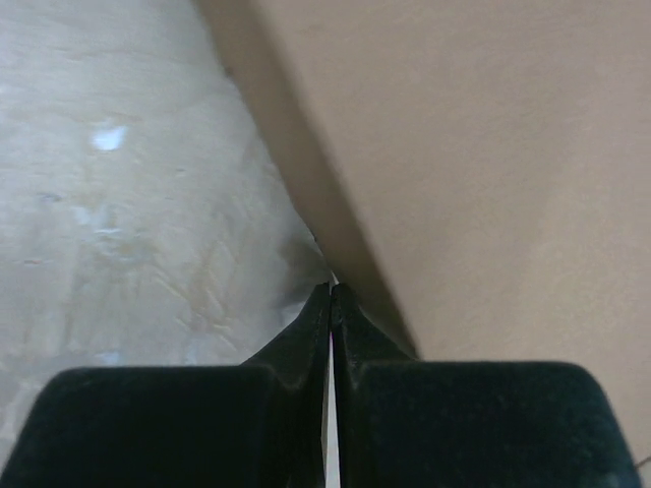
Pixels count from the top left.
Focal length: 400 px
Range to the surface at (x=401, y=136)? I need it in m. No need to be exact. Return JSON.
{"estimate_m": 0.08}
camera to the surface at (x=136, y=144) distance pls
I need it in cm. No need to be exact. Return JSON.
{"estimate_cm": 12}
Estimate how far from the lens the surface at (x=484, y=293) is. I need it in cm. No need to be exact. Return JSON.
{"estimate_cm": 10}
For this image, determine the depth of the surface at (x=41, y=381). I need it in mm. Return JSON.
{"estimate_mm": 135}
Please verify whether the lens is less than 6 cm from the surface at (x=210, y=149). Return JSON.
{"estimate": false}
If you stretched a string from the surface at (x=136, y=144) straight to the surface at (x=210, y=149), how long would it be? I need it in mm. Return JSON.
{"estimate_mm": 22}
